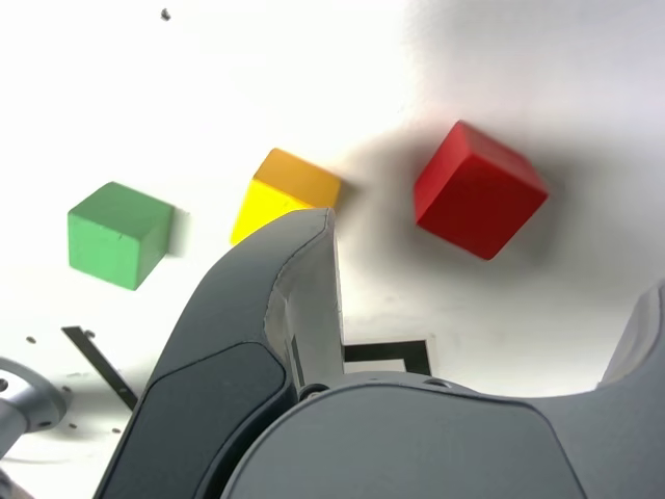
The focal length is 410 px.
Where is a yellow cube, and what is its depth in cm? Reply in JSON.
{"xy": [286, 192], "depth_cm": 18.4}
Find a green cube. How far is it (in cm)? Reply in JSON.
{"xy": [117, 232], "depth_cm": 21.0}
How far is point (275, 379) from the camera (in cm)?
6.8
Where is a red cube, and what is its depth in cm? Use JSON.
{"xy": [478, 188], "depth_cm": 16.8}
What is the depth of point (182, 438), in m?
0.06
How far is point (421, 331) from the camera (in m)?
0.27
